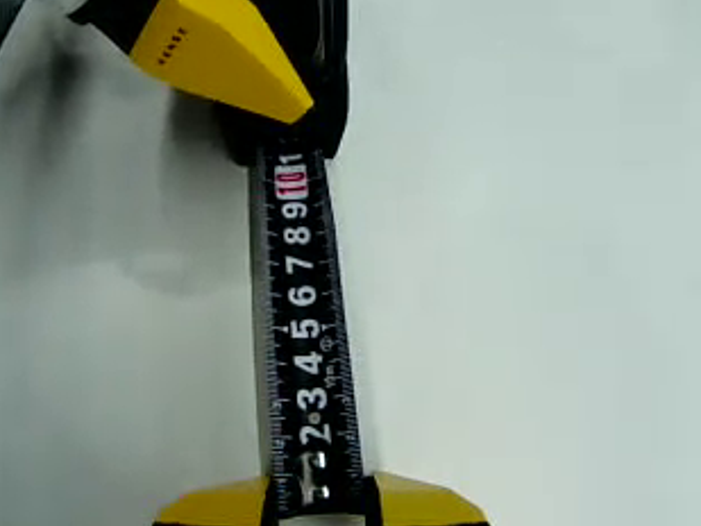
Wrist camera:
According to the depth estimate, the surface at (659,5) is 23.7 centimeters from the camera.
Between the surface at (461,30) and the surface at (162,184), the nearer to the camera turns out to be the surface at (162,184).
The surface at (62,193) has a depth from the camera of 16.0 centimeters.
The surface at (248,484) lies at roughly 9.8 centimeters from the camera.
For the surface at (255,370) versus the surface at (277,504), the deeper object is the surface at (255,370).
